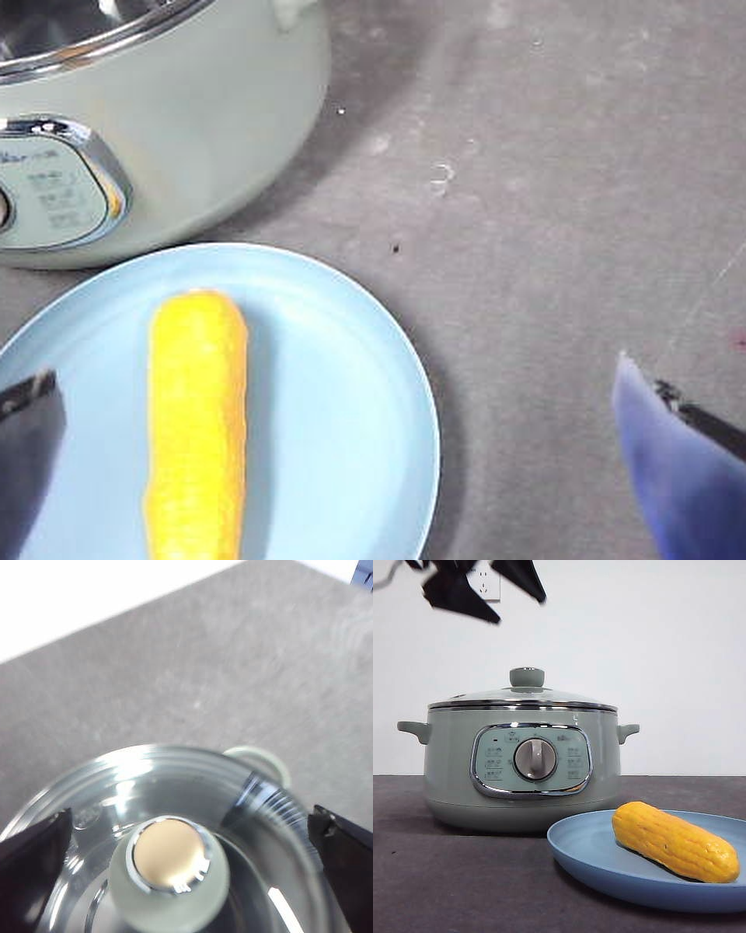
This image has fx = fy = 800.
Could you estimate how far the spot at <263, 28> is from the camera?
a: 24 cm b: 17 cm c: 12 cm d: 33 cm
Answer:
d: 33 cm
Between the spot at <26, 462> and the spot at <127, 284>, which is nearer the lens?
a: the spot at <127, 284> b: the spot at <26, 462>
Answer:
b: the spot at <26, 462>
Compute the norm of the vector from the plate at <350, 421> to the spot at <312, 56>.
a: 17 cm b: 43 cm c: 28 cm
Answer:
a: 17 cm
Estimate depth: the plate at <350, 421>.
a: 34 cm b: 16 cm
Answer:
a: 34 cm
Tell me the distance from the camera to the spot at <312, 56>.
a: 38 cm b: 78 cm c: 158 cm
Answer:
a: 38 cm
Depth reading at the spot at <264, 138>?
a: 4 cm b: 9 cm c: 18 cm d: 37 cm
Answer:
d: 37 cm
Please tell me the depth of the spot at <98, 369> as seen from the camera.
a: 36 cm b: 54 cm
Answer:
a: 36 cm
